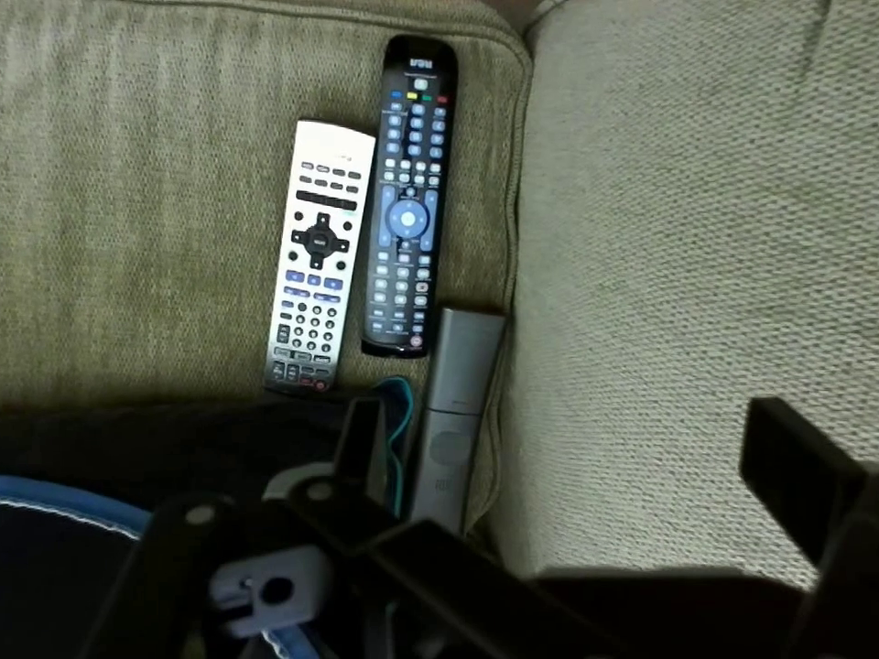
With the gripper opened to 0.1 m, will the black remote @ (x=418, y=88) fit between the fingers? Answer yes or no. Yes
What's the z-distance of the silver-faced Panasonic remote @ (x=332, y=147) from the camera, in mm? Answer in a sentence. The z-distance from the camera to the silver-faced Panasonic remote @ (x=332, y=147) is 435 mm.
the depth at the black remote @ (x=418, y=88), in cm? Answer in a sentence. The distance from the camera to the black remote @ (x=418, y=88) is 43 cm.
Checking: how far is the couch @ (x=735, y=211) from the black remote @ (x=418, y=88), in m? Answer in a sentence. The distance of the couch @ (x=735, y=211) from the black remote @ (x=418, y=88) is about 0.24 m.
